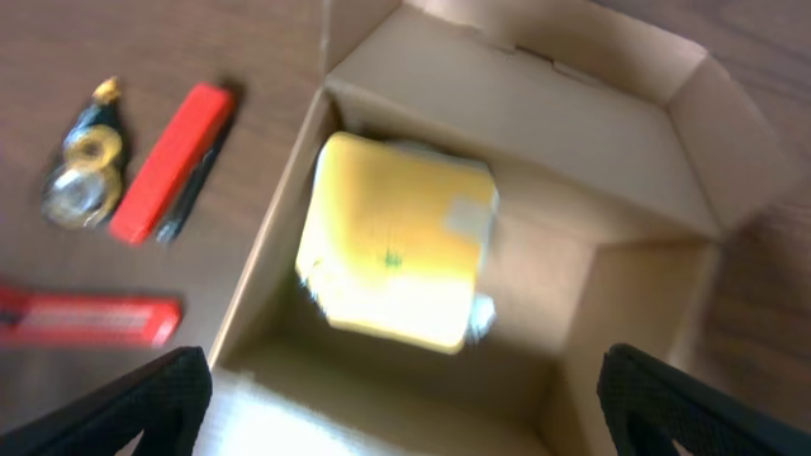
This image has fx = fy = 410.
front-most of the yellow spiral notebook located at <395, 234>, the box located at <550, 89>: yellow spiral notebook
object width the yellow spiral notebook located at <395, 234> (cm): 7.9
